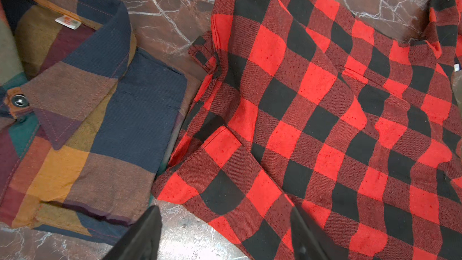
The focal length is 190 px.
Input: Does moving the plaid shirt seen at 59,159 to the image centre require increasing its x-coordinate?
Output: Yes.
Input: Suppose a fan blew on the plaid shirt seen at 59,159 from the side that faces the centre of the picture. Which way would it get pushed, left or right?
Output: Left.
